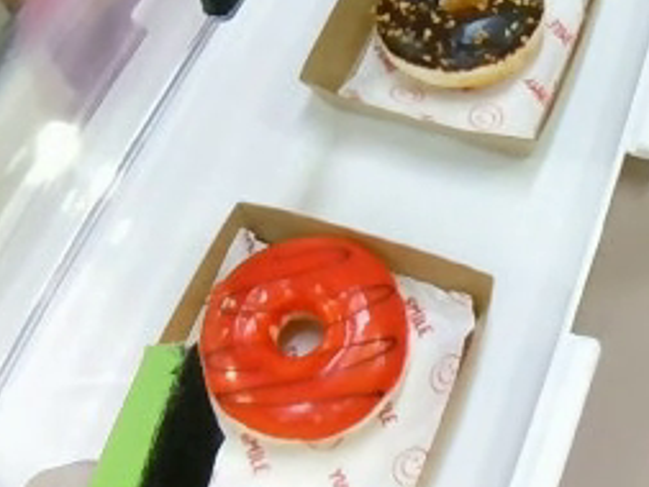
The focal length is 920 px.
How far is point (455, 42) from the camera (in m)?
0.490
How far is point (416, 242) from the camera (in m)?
0.447
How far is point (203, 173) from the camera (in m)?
0.481
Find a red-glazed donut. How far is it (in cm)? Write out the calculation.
Location: (334, 288)
Opposite edges: (201, 338), (406, 338)
Apparent size = 406 − 201 = 205 px
Actual size ≈ 9.1 cm
Distance = focal length × actual size ÷ apparent size = 920 × 9.1 ÷ 205 = 40.8 cm
